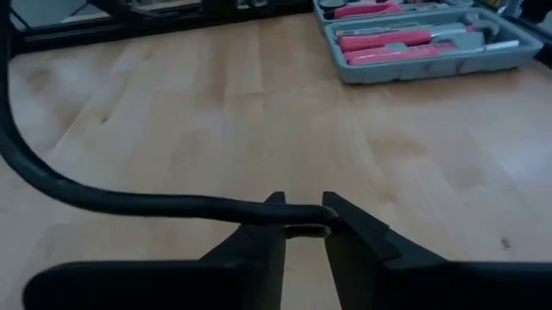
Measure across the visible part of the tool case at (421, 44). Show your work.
Real size ≈ 20.3 cm
Opposite edges: (330, 53), (530, 34)
Apparent size = √((530 − 330)² + (53 − 34)²) = 201 px
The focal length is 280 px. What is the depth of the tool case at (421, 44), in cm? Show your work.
Distance from the camera = focal length × real size ÷ apparent size = 280 × 20.3 ÷ 201 = 28.3 cm
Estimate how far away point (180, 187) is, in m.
0.226
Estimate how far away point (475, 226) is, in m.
0.176
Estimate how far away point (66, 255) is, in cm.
19.2
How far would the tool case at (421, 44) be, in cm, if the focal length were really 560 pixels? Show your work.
Distance from the camera = focal length × real size ÷ apparent size = 560 × 20.3 ÷ 201 = 56.6 cm
